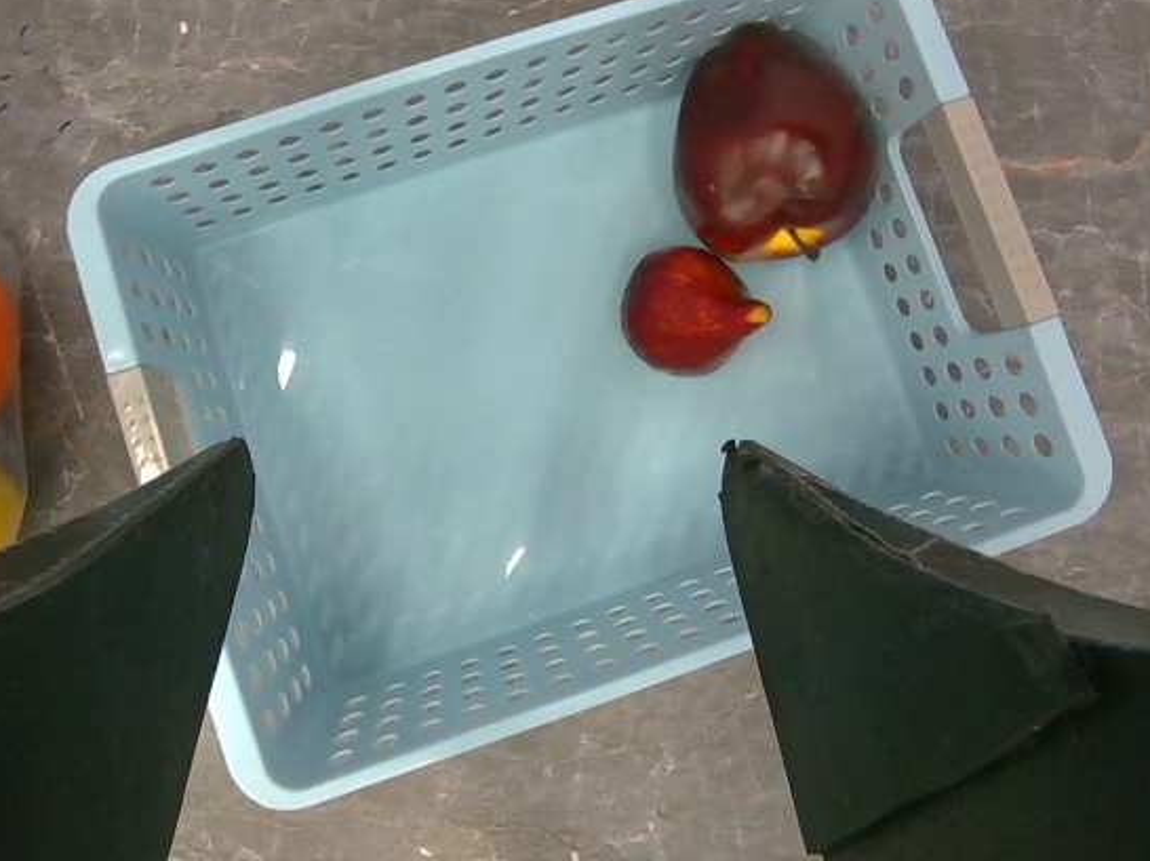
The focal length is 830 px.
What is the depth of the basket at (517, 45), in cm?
26.5
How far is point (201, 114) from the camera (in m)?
0.349
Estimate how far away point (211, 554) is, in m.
0.127
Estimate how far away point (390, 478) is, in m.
0.335
